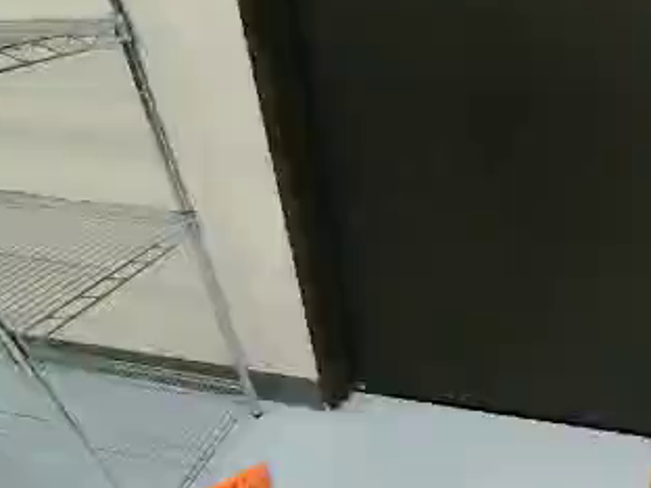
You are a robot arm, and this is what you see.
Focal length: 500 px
Input: Let me know the depth of the spot at pixel column 238, row 119.
Output: 109.2 cm
Input: Give the depth of the door seen at column 535, row 159 relative to the camera.
Output: 92.8 cm
Input: What's the distance to the spot at pixel column 445, row 436 from the camera position?
Output: 119.0 cm
Input: Estimate the distance from the camera to the spot at pixel column 453, row 403.
Output: 127.0 cm
